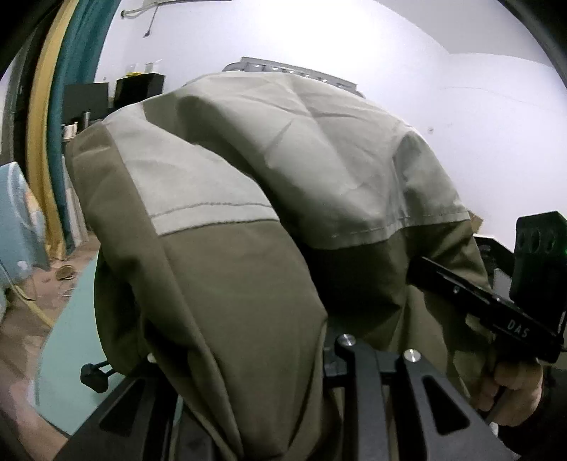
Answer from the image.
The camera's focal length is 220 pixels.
- Which is nearer to us in this shot, the spot at (x=244, y=55) or the spot at (x=166, y=305)? Answer in JSON.
- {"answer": "spot at (x=166, y=305)"}
- distance the spot at (x=166, y=305) and the spot at (x=318, y=53)
Report lengths in m. Answer in JSON.
- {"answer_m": 2.24}
- Give me the depth of the spot at (x=398, y=83). Report lengths in m. Answer in JSON.
- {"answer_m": 1.65}
- how far apart the spot at (x=398, y=83) and the spot at (x=302, y=70)
Report lengths in m. Answer in JSON.
- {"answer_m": 1.08}
